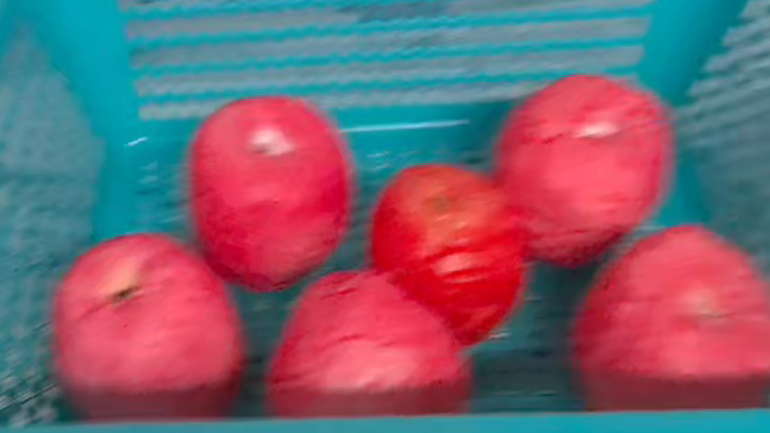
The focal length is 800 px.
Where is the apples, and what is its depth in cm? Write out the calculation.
Location: (445, 245)
Opposite edges: (388, 185), (520, 298)
Span in the image = sqrt((520 - 388)^2 + (298 - 185)^2) = 174 px
Physical span ≈ 6.6 cm
Depth = focal length * physical span / span in the image = 800 * 6.6 / 174 = 30.3 cm
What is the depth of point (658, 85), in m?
0.390
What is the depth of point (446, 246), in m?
0.302
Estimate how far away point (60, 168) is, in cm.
36.9
